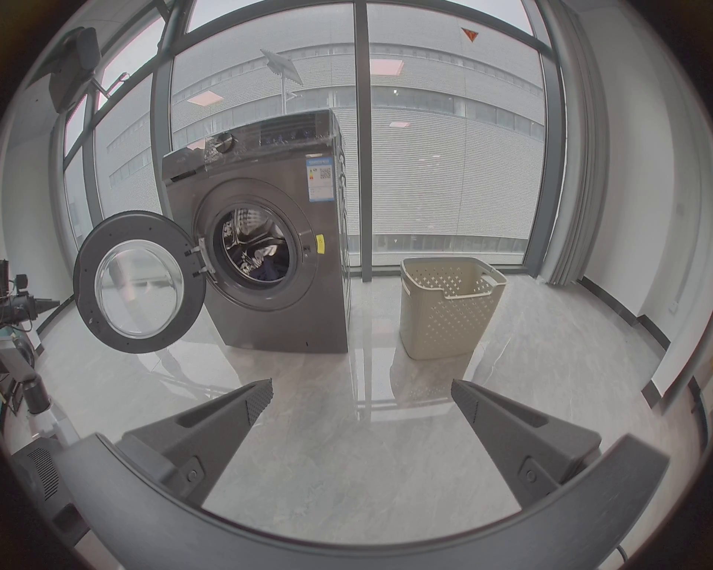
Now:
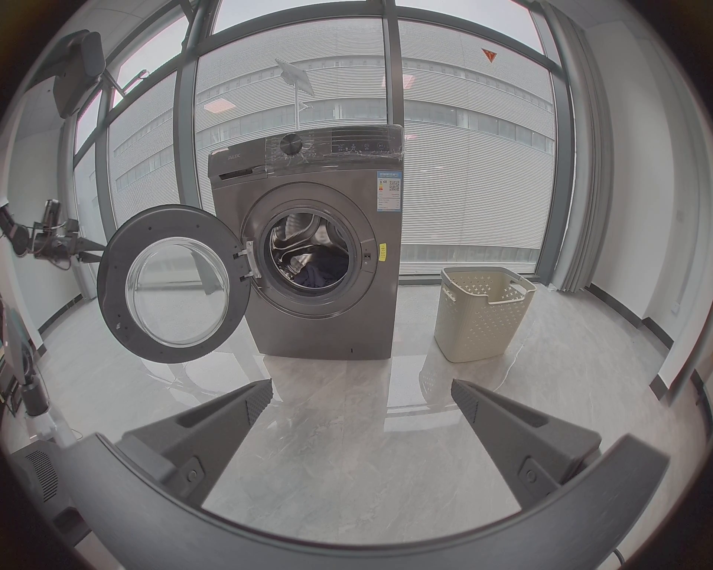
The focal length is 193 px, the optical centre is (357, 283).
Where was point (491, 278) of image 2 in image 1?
[462, 269]
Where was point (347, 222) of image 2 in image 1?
[283, 215]
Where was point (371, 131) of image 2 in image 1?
[299, 119]
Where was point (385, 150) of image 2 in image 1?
[312, 136]
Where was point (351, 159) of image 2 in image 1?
[280, 151]
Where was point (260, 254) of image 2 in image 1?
[210, 250]
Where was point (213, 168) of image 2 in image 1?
[165, 172]
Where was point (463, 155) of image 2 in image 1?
[439, 139]
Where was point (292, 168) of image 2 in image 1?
[227, 165]
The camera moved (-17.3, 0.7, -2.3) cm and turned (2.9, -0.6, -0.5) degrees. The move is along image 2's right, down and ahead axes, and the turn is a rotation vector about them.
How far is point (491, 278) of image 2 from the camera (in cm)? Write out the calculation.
Match in image 1: (462, 269)
Lens distortion: too large to triangulate
Estimated depth ≈ 82.3 cm
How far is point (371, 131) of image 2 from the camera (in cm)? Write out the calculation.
Match in image 1: (299, 119)
Lens distortion: too large to triangulate
Estimated depth ≈ 42.0 cm
